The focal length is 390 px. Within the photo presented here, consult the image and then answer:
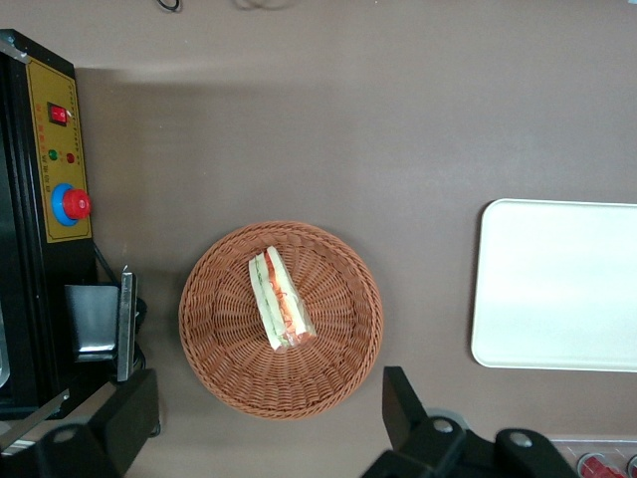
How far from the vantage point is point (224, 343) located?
60.2 centimetres

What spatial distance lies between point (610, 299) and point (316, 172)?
507mm

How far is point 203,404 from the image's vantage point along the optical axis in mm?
625

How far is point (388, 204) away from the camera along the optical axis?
0.595 m

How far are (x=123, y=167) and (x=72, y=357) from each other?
0.283m

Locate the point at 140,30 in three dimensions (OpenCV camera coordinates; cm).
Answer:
(-26.8, -31.7, 56.9)

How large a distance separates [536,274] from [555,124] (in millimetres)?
230

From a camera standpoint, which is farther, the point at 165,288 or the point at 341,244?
the point at 165,288

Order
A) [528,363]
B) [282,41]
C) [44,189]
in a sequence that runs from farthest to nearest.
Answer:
[528,363] → [282,41] → [44,189]

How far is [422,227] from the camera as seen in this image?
598mm

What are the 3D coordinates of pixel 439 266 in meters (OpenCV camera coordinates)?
(0.185, 0.035, 0.605)

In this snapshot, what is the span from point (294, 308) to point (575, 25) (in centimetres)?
58.4

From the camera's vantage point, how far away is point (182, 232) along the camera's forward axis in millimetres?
598

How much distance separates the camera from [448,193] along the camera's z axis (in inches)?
23.37

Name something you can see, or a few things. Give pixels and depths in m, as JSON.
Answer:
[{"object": "sandwich", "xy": [279, 299], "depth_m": 0.512}, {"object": "basket", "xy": [339, 368], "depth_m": 0.592}, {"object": "tray", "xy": [558, 289], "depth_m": 0.606}]

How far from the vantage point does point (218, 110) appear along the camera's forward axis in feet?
1.904

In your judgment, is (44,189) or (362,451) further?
(362,451)

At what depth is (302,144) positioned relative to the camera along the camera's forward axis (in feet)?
1.921
